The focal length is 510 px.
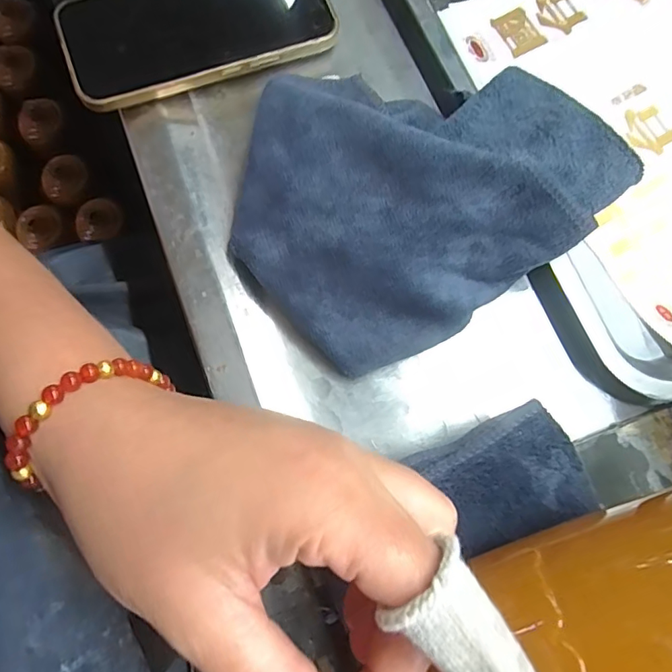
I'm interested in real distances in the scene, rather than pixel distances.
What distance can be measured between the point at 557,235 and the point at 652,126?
0.139 metres

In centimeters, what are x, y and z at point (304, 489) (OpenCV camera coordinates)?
(-0.8, 3.8, 12.6)

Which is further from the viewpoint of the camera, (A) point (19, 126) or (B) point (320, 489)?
(A) point (19, 126)

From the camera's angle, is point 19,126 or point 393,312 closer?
point 393,312

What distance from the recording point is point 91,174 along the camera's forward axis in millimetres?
769

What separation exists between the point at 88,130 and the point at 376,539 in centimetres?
84.0

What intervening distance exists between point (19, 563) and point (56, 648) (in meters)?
0.031

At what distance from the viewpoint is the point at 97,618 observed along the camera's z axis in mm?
179

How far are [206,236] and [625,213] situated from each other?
25.0 centimetres

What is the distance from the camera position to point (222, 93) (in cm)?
31.5

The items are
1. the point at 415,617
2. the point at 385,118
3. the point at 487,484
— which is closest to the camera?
the point at 415,617

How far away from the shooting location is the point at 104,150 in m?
0.769

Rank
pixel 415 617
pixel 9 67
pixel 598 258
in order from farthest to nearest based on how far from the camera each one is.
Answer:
pixel 9 67 > pixel 598 258 > pixel 415 617

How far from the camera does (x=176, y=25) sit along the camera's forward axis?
30.8 centimetres

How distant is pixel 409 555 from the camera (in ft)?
0.406

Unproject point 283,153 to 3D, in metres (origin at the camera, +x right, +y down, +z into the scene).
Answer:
(-0.028, -0.096, 0.267)

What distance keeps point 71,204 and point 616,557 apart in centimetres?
83.0

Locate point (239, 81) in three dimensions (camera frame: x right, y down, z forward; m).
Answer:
(-0.060, -0.159, 0.316)

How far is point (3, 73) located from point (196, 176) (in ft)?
2.452

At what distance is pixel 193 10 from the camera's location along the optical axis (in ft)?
1.021

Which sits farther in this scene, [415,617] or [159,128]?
[159,128]

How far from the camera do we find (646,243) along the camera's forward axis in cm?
30.2

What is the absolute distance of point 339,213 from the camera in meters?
0.256
